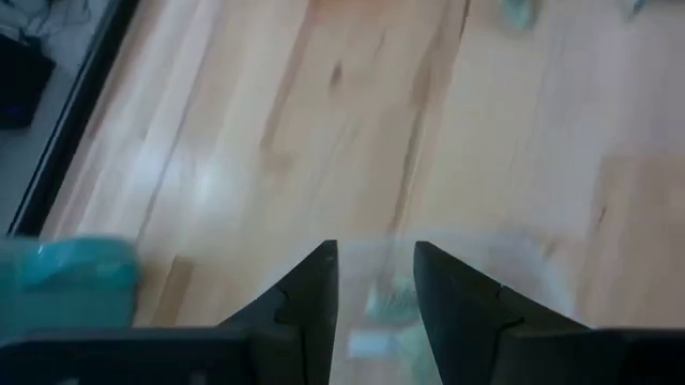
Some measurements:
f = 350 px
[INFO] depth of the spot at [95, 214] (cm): 31.8
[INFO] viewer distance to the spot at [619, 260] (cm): 16.6
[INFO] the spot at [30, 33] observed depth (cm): 217.7
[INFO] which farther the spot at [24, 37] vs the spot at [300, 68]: spot at [24, 37]
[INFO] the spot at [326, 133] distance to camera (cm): 24.7
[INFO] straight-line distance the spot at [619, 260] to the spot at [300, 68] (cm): 23.8
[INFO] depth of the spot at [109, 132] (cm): 34.2
